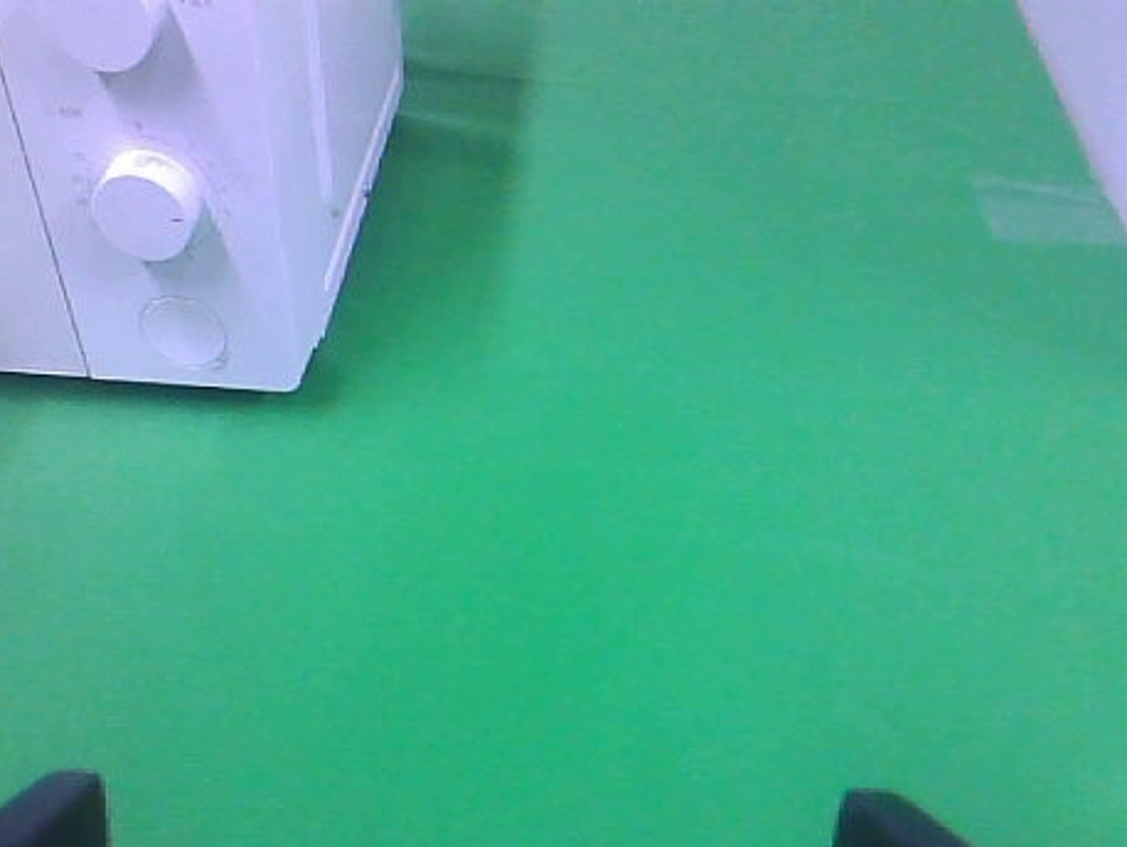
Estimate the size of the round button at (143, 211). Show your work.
Actual span ≈ 3.8 cm
Edge pixels: (123, 252), (169, 159)
Apparent span = √((169 - 123)² + (252 - 159)²) = 104 px
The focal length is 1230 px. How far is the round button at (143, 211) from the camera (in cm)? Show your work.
Depth = focal length × actual span / apparent span = 1230 × 3.8 / 104 = 44.9 cm
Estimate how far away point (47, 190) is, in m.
0.459
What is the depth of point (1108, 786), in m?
0.412
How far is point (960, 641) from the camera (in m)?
0.453
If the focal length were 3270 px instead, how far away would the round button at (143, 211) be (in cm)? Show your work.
Depth = focal length × actual span / apparent span = 3270 × 3.8 / 104 = 119.5 cm
